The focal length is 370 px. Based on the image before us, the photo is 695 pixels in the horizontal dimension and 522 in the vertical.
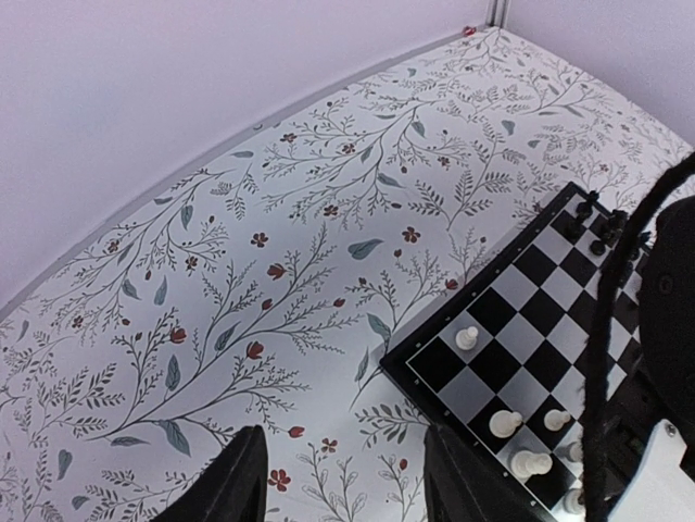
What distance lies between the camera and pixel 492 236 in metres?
0.331

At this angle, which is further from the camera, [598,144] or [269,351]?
[598,144]

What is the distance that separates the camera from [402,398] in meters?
0.261

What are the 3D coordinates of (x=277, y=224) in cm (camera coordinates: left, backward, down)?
(6.4, -35.3, -3.0)

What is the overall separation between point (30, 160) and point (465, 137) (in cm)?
49.0

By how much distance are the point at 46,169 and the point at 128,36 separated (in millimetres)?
167

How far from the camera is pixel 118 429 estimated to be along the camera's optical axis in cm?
25.3

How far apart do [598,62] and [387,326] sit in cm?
62.0

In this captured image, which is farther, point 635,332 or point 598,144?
point 598,144

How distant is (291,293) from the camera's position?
31.4cm

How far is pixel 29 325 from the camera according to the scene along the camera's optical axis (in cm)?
30.8

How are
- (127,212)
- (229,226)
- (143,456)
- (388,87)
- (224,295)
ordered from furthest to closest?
(388,87)
(127,212)
(229,226)
(224,295)
(143,456)

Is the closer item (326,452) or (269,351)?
(326,452)

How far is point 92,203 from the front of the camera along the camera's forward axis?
0.375m

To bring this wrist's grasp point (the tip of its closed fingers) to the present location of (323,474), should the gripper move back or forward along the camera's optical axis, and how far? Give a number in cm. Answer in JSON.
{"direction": "forward", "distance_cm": 14.1}

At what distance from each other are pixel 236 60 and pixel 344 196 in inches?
8.57

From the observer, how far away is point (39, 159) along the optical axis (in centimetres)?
29.3

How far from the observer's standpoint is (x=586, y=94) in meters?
0.457

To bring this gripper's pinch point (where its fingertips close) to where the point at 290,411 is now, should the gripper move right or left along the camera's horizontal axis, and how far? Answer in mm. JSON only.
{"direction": "left", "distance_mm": 41}

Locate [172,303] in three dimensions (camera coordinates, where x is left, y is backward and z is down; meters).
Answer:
(0.158, -0.314, 0.044)

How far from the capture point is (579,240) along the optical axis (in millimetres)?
302

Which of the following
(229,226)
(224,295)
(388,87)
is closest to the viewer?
(224,295)

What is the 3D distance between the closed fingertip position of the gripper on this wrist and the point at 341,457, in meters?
0.174

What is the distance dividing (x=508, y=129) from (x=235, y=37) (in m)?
0.346

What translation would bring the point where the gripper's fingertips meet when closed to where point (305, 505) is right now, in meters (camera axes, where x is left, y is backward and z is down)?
(0.028, -0.129, 0.126)

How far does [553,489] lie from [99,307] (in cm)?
42.8

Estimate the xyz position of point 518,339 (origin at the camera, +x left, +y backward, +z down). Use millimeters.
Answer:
(-135, -260, 65)
